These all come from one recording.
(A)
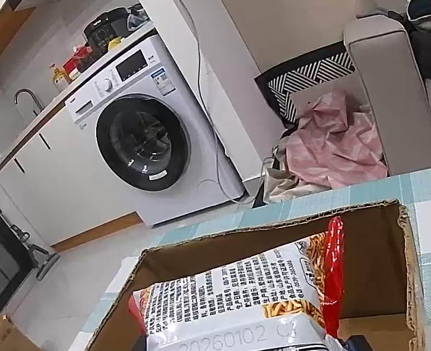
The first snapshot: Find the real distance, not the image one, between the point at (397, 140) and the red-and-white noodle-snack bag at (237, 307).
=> About 1.20 metres, straight-line.
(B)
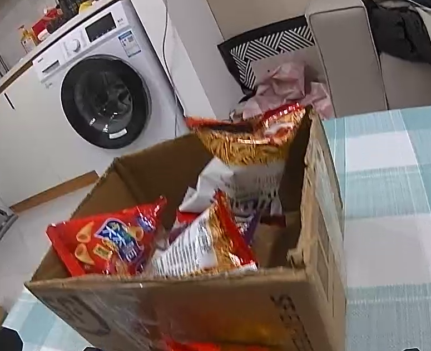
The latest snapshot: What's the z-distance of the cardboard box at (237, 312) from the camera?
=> Looks like 0.15 metres.
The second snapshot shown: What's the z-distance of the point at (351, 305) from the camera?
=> Approximately 0.22 metres.
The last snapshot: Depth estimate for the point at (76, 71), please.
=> That's 1.61 metres.
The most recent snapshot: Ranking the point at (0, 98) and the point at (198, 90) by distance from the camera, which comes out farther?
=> The point at (0, 98) is more distant.
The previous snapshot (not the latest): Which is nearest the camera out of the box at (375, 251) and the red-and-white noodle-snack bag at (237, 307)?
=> Closer: the red-and-white noodle-snack bag
